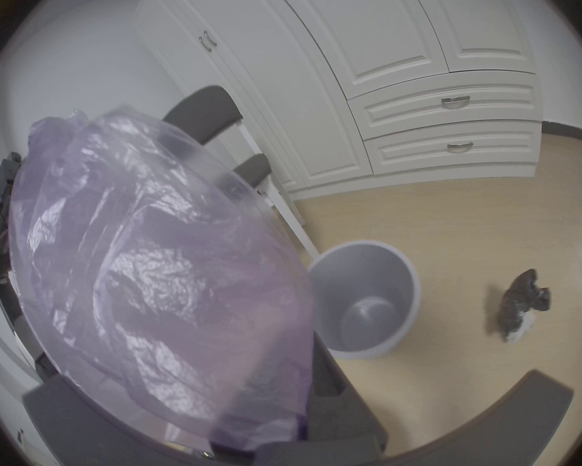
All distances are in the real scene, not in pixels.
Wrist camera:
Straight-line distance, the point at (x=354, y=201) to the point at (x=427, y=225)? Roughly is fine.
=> 15 inches.
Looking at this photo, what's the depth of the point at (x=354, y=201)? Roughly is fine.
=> 33 inches.
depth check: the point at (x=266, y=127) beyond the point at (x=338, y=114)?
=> Yes.
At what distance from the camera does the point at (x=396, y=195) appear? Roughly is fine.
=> 28 inches.
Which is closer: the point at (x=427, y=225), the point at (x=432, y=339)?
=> The point at (x=432, y=339).
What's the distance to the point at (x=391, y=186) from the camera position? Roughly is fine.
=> 30 inches.
